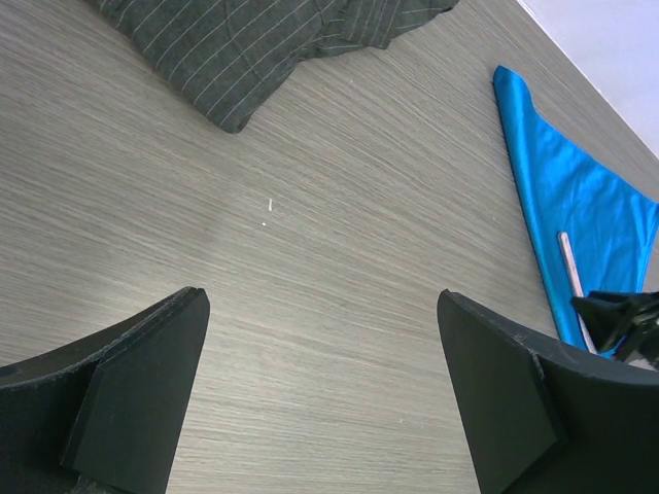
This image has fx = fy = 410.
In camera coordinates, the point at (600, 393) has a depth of 2.4 inches.
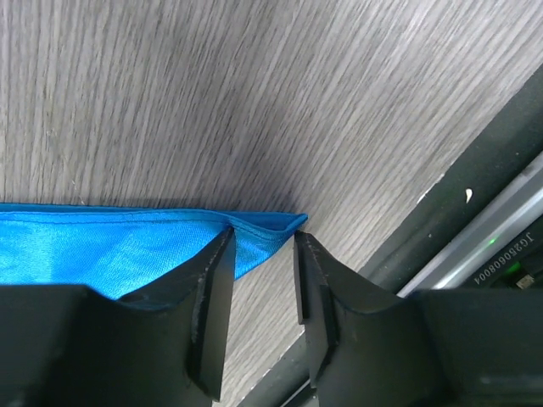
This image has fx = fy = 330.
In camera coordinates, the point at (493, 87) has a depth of 4.7 inches.
